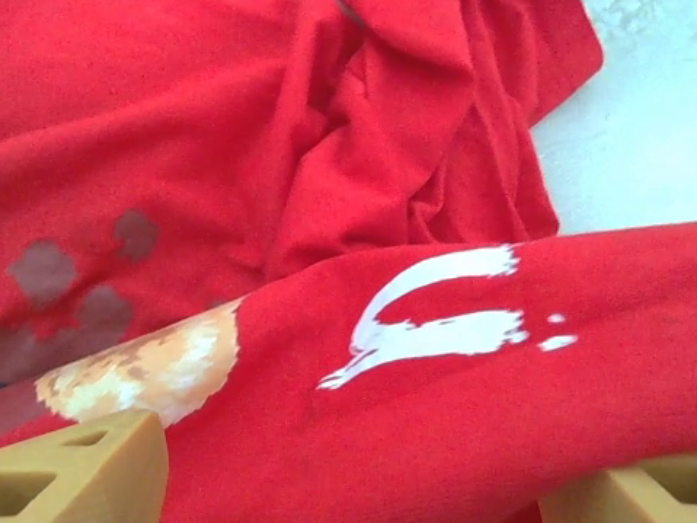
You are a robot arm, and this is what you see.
<question>For the TCP to reach the red cloth at [143, 123], what translation is needed in the TCP frame? Answer in a sentence.</question>
<answer>The three-part move needed to put the fingertips on the red cloth at [143, 123] is 0.066 m left, 0.020 m up and 0.111 m forward.</answer>
